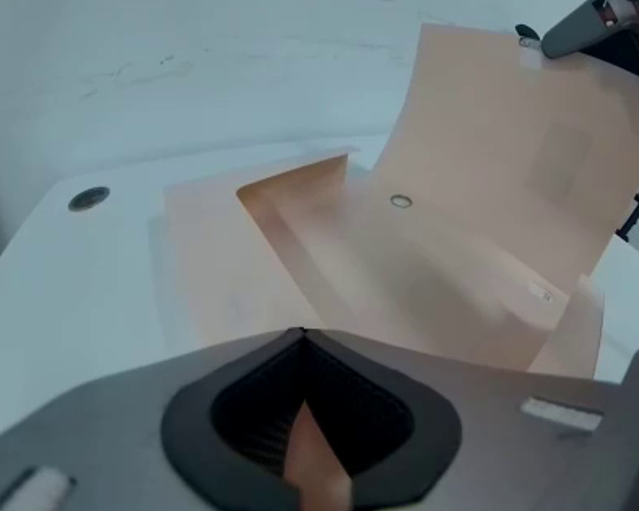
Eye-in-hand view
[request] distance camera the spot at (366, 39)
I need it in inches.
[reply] 15.5
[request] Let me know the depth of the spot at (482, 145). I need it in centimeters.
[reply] 22.8
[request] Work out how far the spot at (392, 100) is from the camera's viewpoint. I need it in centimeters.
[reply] 51.9
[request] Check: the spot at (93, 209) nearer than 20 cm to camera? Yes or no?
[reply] No
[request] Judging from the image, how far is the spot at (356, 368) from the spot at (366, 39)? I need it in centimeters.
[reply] 58.9
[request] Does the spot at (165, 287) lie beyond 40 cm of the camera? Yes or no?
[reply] No
